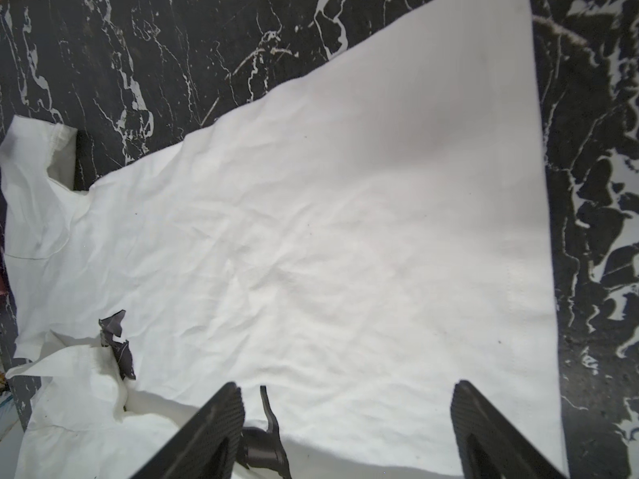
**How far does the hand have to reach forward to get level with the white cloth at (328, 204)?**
11.1 cm

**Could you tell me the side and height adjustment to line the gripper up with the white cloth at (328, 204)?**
left 1.5 cm and up 2.6 cm

